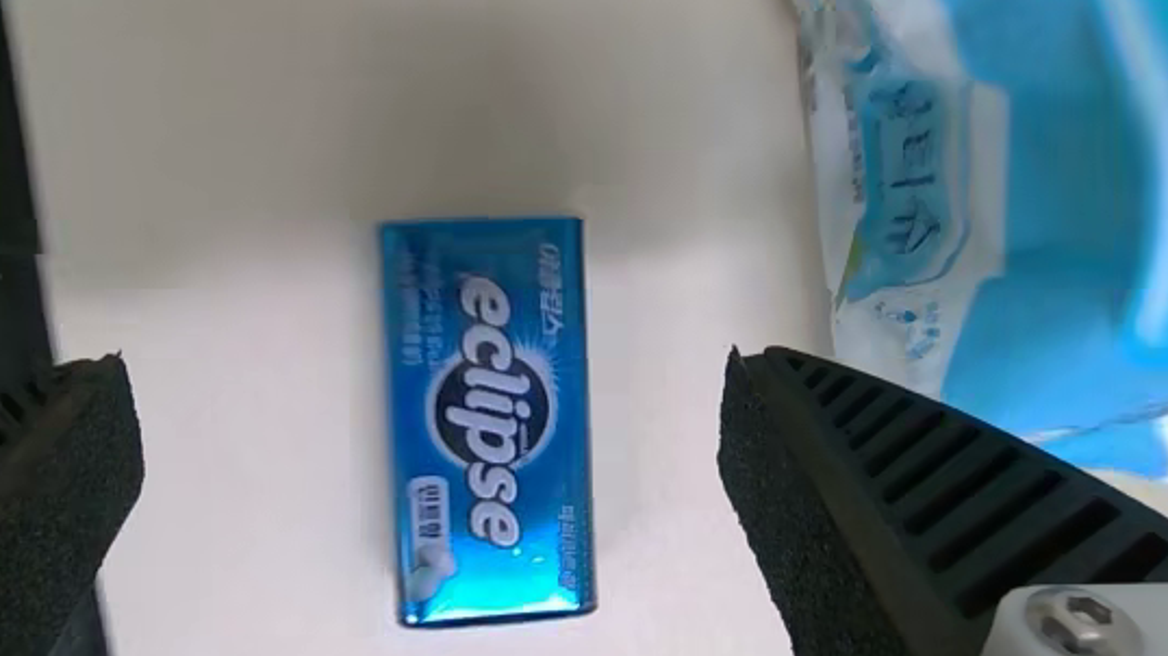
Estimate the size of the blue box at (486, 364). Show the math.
Physical size ≈ 7.7 cm
Opposite edges: (480, 219), (498, 620)
Apparent size = √((498 - 480)² + (620 - 219)²) = 401 px
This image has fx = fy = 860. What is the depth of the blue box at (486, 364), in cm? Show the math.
Distance from the camera = focal length · physical size / apparent size = 860 · 7.7 / 401 = 16.5 cm
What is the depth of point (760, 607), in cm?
19.0
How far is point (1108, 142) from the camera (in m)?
0.12
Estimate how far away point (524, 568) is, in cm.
16.4
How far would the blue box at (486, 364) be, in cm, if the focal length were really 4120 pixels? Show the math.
Distance from the camera = focal length · physical size / apparent size = 4120 · 7.7 / 401 = 79.1 cm
